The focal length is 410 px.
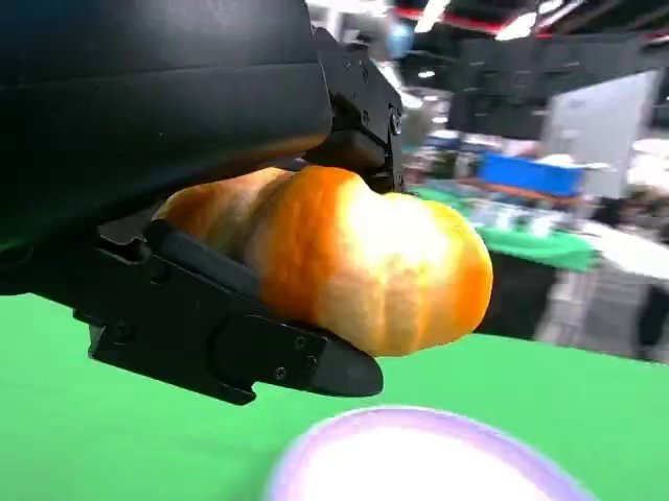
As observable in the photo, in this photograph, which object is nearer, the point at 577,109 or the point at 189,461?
the point at 189,461

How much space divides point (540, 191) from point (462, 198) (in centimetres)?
23.3

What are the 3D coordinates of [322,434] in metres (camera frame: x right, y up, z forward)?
(-0.012, -0.123, 0.275)

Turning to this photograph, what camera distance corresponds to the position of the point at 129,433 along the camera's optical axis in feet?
0.900

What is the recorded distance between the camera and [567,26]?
11.986 feet

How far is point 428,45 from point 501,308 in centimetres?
333.4

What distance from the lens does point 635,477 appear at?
1.005 feet

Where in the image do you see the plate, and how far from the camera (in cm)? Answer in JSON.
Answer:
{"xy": [418, 459], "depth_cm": 28.4}

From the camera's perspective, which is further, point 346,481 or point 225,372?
point 346,481

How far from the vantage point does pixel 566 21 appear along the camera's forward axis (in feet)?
11.967

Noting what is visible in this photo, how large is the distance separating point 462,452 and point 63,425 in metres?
0.274

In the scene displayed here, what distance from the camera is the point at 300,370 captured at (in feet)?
0.335

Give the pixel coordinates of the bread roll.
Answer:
[355,256]

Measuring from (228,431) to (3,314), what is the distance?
278 mm

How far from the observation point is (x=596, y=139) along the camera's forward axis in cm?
128.7

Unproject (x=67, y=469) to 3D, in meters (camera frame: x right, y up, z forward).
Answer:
(-0.160, -0.128, 0.239)

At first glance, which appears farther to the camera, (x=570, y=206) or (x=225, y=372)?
(x=570, y=206)

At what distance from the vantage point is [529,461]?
0.899ft

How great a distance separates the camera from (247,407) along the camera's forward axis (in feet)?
1.060
